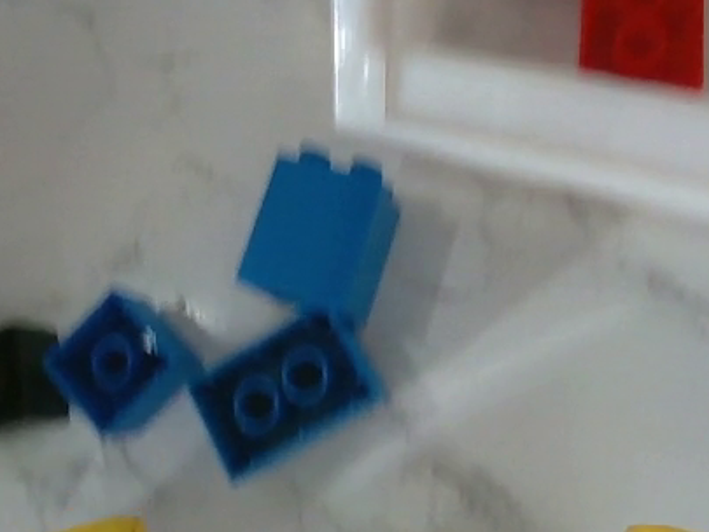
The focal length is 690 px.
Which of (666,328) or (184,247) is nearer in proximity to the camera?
(666,328)

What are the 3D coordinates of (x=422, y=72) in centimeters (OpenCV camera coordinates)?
(1.7, -4.9, 17.7)

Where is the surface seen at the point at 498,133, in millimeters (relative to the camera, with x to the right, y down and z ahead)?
(37, -34, 178)

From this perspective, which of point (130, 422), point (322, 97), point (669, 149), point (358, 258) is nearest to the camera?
point (669, 149)

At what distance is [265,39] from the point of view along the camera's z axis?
0.788ft

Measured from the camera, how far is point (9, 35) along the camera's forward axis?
0.876ft

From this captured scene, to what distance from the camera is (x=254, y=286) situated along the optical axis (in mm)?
188

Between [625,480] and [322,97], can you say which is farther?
[322,97]

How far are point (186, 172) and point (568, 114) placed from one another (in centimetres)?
12.8

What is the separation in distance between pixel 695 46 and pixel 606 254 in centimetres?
6.0

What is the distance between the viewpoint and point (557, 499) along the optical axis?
186 mm

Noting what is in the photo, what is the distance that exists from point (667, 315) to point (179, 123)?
0.169 m

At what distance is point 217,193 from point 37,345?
0.242 feet

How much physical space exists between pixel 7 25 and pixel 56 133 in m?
0.053

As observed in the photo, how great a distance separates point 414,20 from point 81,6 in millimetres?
139

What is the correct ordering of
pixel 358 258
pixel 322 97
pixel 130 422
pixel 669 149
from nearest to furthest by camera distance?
pixel 669 149 → pixel 358 258 → pixel 130 422 → pixel 322 97

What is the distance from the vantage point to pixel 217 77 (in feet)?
0.792

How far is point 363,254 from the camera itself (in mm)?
186

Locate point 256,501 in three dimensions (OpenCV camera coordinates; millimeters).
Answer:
(-30, 71, 206)

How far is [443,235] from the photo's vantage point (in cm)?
21.0

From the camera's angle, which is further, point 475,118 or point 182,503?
point 182,503

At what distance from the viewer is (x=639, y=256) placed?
0.195 meters

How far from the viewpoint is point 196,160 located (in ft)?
0.776
